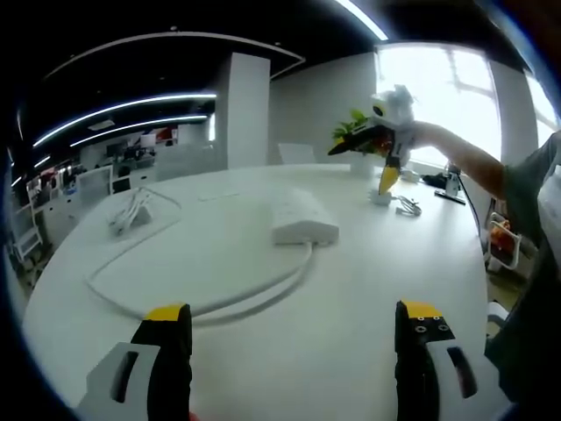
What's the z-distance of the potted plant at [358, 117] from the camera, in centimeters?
It's roughly 84.0 centimeters from the lens.

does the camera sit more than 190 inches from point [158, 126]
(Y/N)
N

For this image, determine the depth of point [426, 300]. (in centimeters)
13.0 centimeters, roughly.

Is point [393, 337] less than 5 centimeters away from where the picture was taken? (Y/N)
N

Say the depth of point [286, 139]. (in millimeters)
Roughly 2677 millimeters.

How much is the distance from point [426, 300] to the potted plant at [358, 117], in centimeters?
Roughly 97.7 centimeters.

